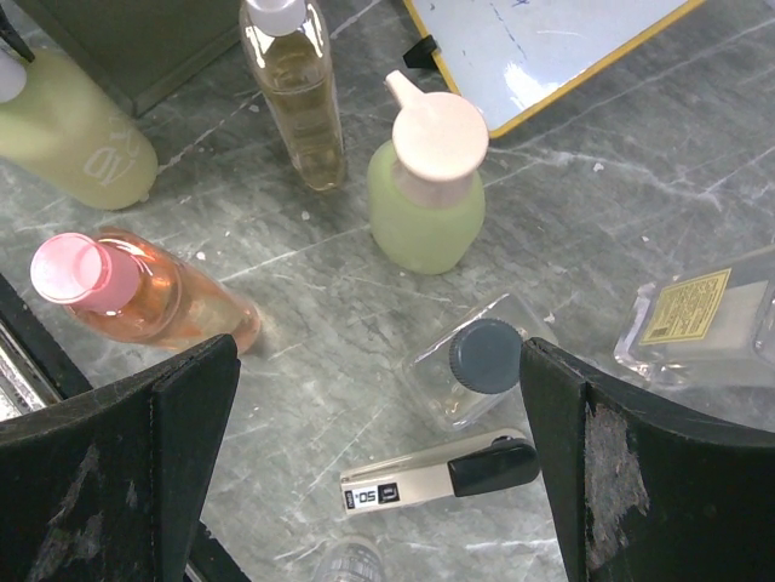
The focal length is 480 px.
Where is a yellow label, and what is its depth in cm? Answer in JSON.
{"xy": [687, 306], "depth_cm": 32.0}
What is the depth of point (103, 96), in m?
0.330
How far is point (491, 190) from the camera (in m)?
0.424
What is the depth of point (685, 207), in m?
0.428
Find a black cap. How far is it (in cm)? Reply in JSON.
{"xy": [486, 348], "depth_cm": 22.1}
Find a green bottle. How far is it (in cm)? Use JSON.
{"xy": [426, 190], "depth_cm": 24.8}
